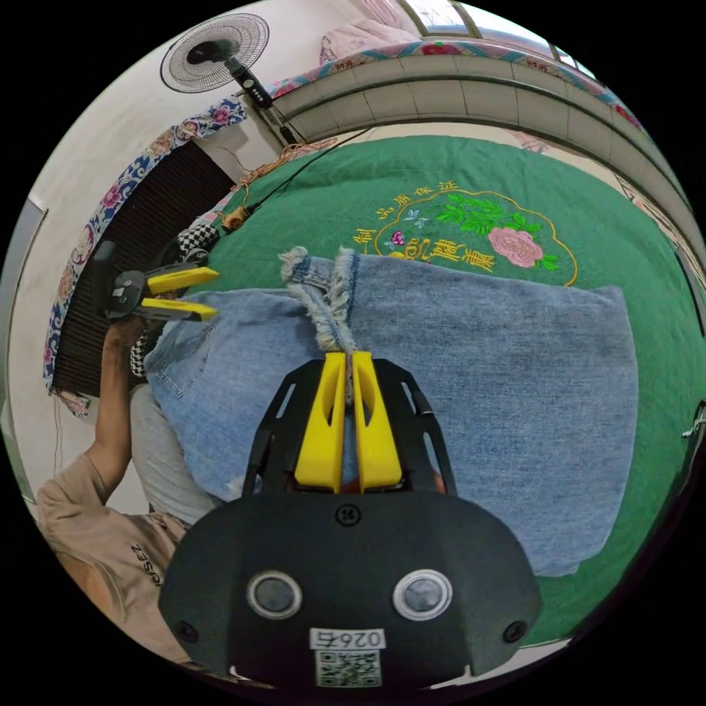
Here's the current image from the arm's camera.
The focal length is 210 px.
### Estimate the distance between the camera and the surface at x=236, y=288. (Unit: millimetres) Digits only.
437

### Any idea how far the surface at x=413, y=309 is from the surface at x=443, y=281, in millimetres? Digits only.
57

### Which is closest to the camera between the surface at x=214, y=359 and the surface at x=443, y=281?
surface at x=443, y=281

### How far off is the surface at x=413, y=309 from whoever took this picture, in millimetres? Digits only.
247

